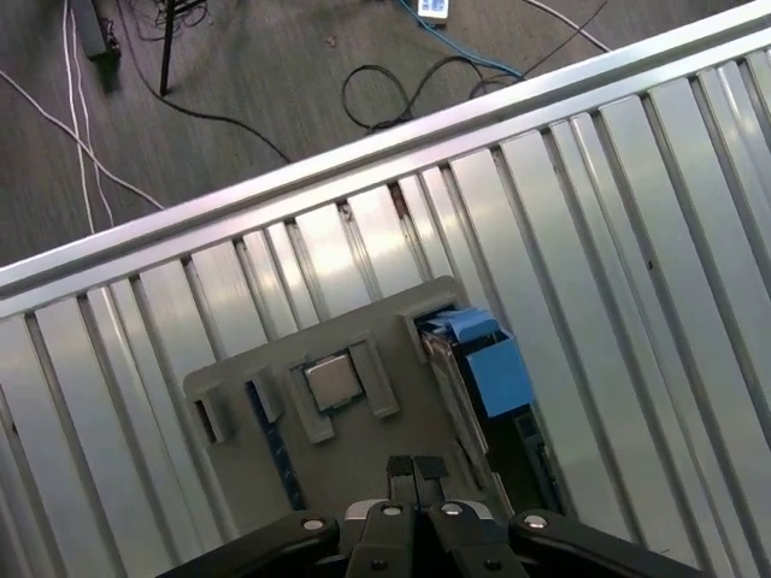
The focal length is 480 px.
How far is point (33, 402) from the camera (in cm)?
34.1
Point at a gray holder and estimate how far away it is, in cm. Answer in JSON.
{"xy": [398, 318], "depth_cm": 33.6}
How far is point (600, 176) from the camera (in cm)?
35.4
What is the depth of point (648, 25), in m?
1.238
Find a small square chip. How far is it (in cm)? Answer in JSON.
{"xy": [331, 381], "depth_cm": 32.6}
